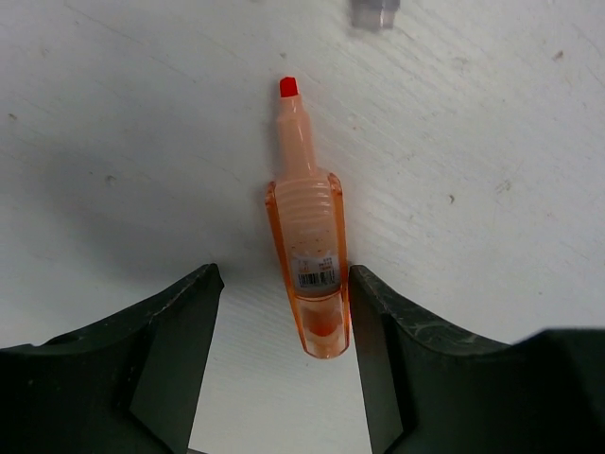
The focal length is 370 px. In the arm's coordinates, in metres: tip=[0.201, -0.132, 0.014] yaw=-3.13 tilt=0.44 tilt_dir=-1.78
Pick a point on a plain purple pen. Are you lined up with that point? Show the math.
Plain purple pen: at (372, 14)
Spot straight below the gripper: (282, 272)
Error right in the picture ≈ 0.028 m
Error up in the picture ≈ 0.090 m
Picture right, in the arm's axes = (cos(yaw), sin(yaw)) = (cos(-3.13), sin(-3.13)) = (-1.000, -0.012)
Picture up, in the arm's axes = (-sin(yaw), cos(yaw)) = (0.012, -1.000)
Move = error right * picture right + error up * picture up = 0.028 * (-1.000, -0.012) + 0.090 * (0.012, -1.000) = (-0.027, -0.090) m
Target = tip + move = (0.201, -0.132) + (-0.027, -0.090) = (0.174, -0.222) m
Length of the move = sqrt((-0.027)^2 + (-0.090)^2) = 0.094 m
Lined up (within 0.02 m)? 0.094 >= 0.02, so no
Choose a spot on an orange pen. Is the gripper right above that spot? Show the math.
Orange pen: at (303, 200)
Spot straight below the gripper: (282, 272)
Error right in the picture ≈ 0.008 m
Error up in the picture ≈ 0.034 m
Picture right, in the arm's axes = (cos(yaw), sin(yaw)) = (cos(-3.13), sin(-3.13)) = (-1.000, -0.012)
Picture up, in the arm's axes = (-sin(yaw), cos(yaw)) = (0.012, -1.000)
Move = error right * picture right + error up * picture up = 0.008 * (-1.000, -0.012) + 0.034 * (0.012, -1.000) = (-0.008, -0.034) m
Target = tip + move = (0.201, -0.132) + (-0.008, -0.034) = (0.193, -0.166) m
Length of the move = sqrt((-0.008)^2 + (-0.034)^2) = 0.035 m
Lined up (within 0.02 m)? 0.035 >= 0.02, so no
